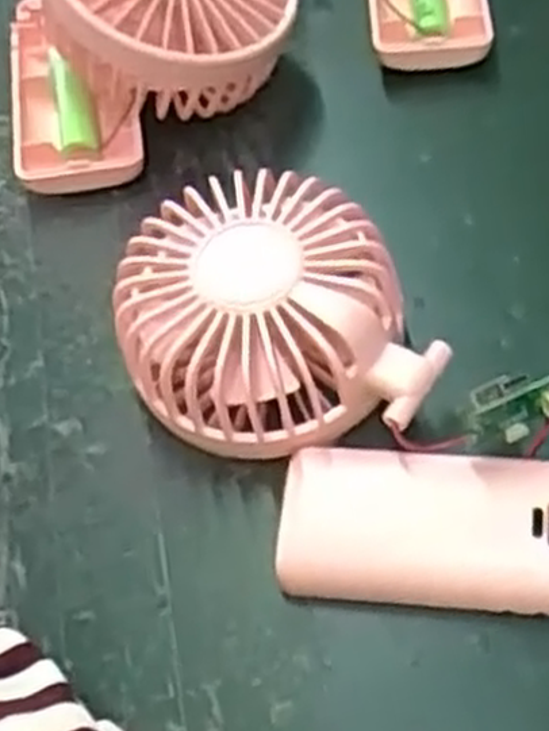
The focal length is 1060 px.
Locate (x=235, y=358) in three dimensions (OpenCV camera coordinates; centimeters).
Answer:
(-1.1, -0.2, 31.1)

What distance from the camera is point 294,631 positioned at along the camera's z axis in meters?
0.308

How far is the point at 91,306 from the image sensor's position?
1.228 ft

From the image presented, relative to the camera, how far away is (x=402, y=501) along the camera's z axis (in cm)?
30.8

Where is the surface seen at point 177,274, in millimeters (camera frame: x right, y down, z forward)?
(-28, -27, 322)

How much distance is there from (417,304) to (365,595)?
0.343 feet

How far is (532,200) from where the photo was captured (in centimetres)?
36.8

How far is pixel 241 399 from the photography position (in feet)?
1.030

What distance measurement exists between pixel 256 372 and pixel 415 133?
0.135m

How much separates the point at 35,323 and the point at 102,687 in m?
0.130

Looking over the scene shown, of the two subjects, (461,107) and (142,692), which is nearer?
(142,692)

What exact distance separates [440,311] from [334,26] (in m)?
0.141

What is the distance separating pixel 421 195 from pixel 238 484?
124 mm

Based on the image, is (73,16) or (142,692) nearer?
(142,692)

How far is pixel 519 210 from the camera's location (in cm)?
36.8

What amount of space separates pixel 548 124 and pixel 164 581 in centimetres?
21.3

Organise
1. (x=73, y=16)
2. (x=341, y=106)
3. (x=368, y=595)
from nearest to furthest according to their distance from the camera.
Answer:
(x=368, y=595) → (x=73, y=16) → (x=341, y=106)

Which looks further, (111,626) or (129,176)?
(129,176)

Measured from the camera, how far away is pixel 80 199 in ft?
1.304

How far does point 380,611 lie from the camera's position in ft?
1.011

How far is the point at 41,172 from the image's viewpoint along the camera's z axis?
38.9 centimetres

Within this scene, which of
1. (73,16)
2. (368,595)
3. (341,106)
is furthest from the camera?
(341,106)

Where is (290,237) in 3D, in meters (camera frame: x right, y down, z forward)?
(0.005, -0.039, 0.319)
